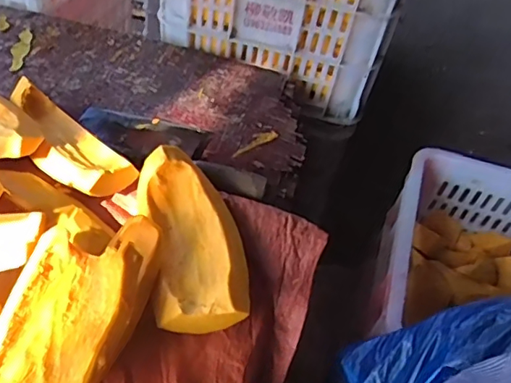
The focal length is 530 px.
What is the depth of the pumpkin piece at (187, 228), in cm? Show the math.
Opposite edges: (175, 147), (209, 333)
True size: about 18.7 cm
Size in pixels = sqrt((209 - 175)^2 + (333 - 147)^2) = 189 px
Depth = focal length * true size / size in pixels = 530 * 18.7 / 189 = 52.4 cm
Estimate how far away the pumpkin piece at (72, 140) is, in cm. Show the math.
Opposite edges: (12, 93), (127, 187)
True size: about 16.7 cm
Size in pixels = sqrt((127 - 12)^2 + (187 - 93)^2) = 149 px
Depth = focal length * true size / size in pixels = 530 * 16.7 / 149 = 59.4 cm
